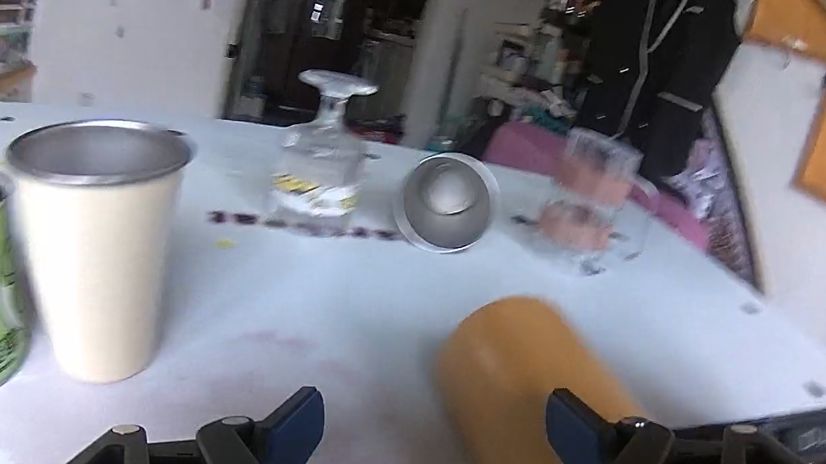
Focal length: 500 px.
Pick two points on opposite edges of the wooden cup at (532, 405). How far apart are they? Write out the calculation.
Actual span ≈ 6.8 cm
Opposite edges: (474, 459), (591, 352)
Span in pixels = √((591 - 474)² + (459 - 352)²) = 159 px
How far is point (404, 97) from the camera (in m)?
2.70
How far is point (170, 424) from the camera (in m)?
0.19
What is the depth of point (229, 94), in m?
2.60
